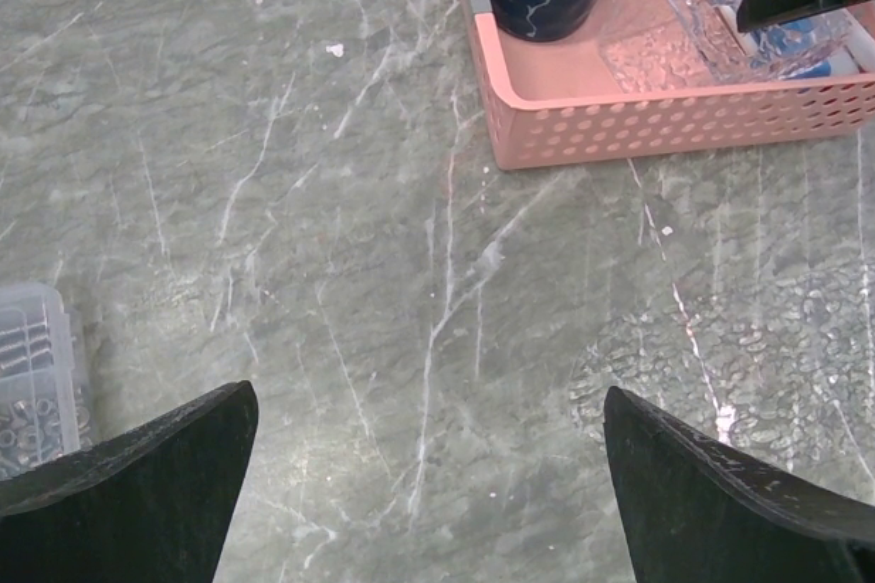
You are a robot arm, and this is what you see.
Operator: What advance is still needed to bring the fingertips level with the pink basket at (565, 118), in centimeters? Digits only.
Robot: 23
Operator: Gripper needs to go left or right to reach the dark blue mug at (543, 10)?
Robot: right
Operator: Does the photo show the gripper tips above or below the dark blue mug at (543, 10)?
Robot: below
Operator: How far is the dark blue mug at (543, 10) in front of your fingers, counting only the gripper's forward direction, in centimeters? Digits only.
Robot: 35
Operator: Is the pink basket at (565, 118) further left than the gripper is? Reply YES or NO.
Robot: NO
